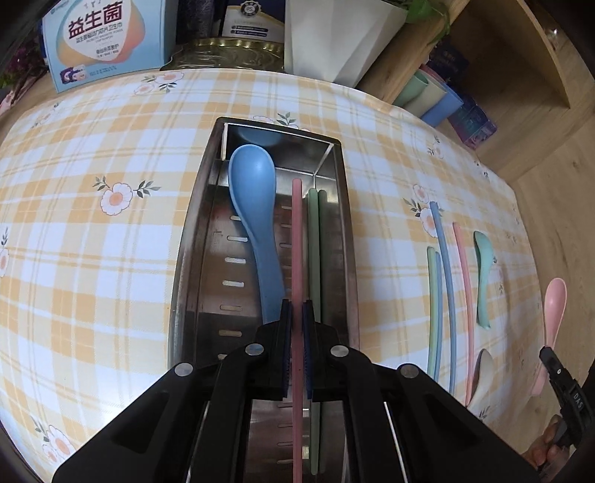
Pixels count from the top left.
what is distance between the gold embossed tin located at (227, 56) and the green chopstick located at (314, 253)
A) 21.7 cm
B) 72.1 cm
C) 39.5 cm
C
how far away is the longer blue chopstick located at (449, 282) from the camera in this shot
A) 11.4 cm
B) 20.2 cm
B
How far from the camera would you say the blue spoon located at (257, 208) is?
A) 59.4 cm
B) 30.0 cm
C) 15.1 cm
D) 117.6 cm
C
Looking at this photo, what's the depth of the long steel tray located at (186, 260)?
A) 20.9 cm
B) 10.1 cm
B
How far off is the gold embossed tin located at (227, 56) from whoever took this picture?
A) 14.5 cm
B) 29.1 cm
B
